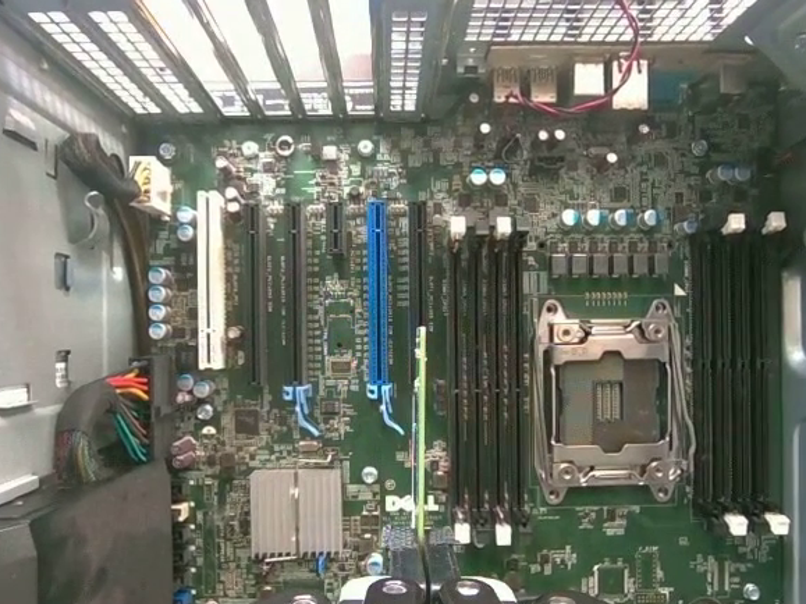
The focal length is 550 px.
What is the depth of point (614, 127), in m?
0.276
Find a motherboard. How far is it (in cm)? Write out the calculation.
Position in the image: (432, 327)
Opposite edges: (178, 380), (772, 369)
Span in pixels = sqrt((772 - 178)^2 + (380 - 369)^2) = 594 px
Physical span: about 29.8 cm
Distance from the camera = focal length * physical span / span in pixels = 550 * 29.8 / 594 = 27.6 cm
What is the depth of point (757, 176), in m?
0.277
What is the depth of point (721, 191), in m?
0.278
